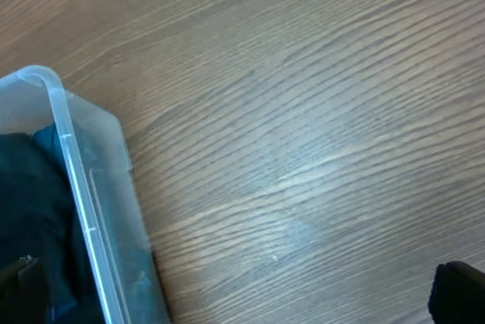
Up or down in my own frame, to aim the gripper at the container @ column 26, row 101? Down.
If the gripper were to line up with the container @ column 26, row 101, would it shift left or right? left
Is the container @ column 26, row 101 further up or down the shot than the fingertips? Up.
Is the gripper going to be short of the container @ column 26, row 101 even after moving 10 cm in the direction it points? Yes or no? Yes.
